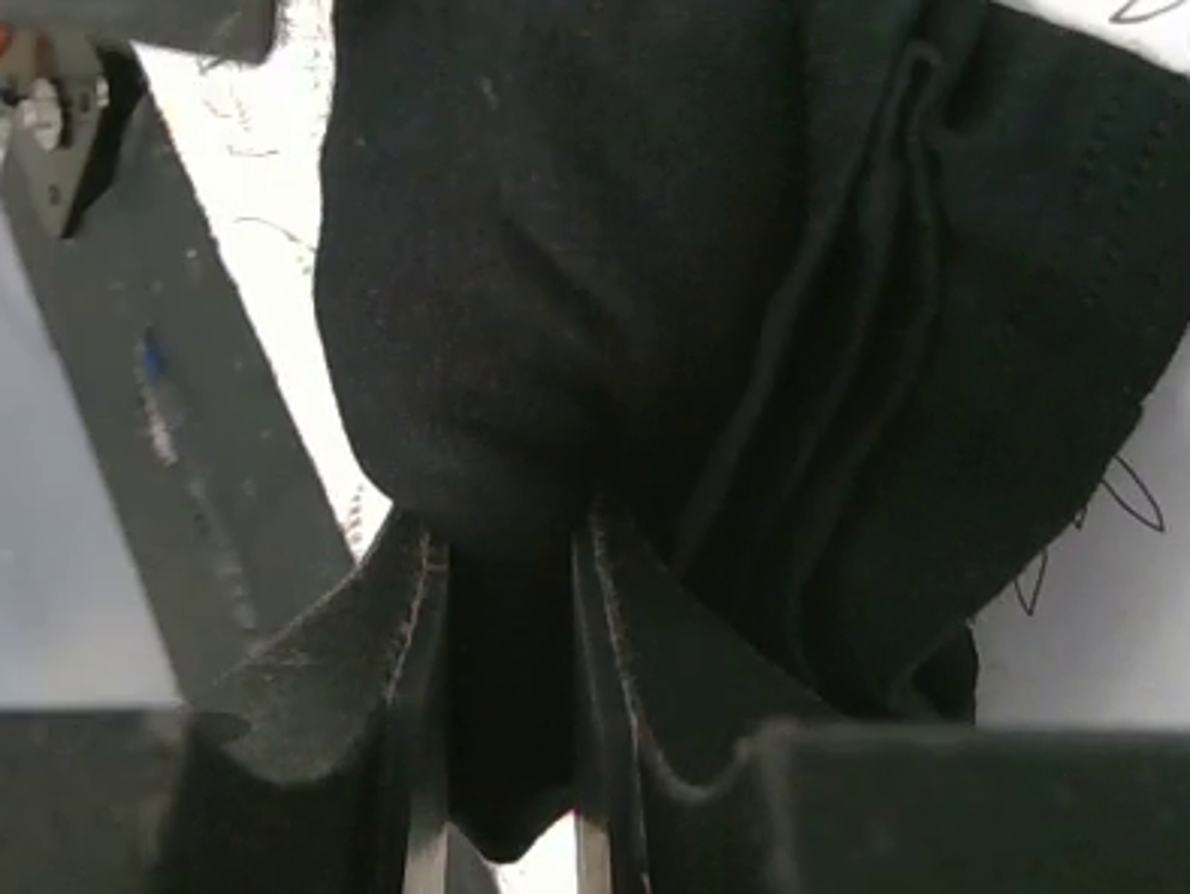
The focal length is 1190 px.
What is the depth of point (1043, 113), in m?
0.111
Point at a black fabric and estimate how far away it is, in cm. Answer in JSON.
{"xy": [729, 225], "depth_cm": 11.5}
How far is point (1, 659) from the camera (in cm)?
49.0
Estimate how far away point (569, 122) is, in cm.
11.6
